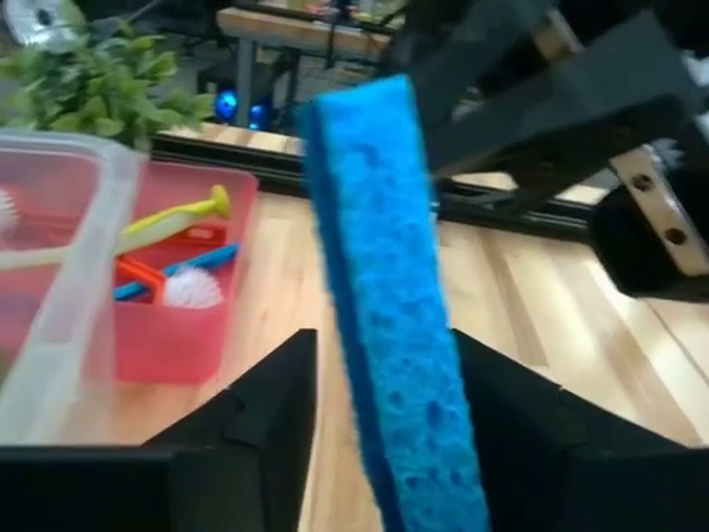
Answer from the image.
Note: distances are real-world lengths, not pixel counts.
distance the point at (269, 444) to the point at (102, 290) ... 0.097 m.
the point at (414, 191) z distance from camera ... 0.068 m.
camera-to-point at (269, 444) distance ... 0.062 m.
farther from lens, the point at (649, 269) or the point at (186, 246) ... The point at (186, 246).
measured distance the point at (186, 246) to the point at (437, 101) ... 0.314 m.
camera range to the point at (102, 290) ... 0.135 m.
the point at (399, 234) depth from viewpoint ... 0.067 m.
the point at (437, 101) distance from lens ... 0.121 m.
